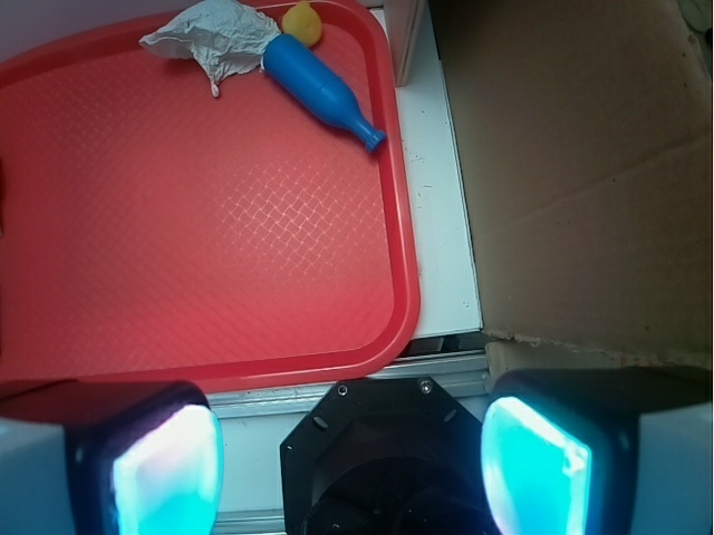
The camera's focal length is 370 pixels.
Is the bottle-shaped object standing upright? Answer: No, it's lying on its side.
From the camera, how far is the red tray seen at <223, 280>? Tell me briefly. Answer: The red tray seen at <223, 280> sits about 28.4 cm away.
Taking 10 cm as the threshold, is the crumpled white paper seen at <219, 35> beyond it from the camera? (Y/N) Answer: Y
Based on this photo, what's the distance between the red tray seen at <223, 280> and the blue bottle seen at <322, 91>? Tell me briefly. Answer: Somewhere around 15.9 cm.
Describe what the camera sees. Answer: A red tray with a textured surface holds a blue bottle-shaped object, a small yellow rounded item and a crumpled pale piece of material near its top edge. Brown cardboard is to the right of the tray, beyond a white strip. At the bottom, a black gripper with two glowing cyan fingertips reaches into view.
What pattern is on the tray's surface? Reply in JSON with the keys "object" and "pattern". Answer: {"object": "tray", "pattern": "crosshatched diamond texture"}
